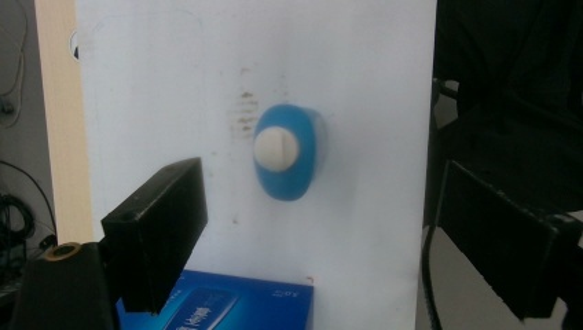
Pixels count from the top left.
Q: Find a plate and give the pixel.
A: can't see any plate
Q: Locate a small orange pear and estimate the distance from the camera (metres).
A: no small orange pear in view
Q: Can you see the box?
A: yes
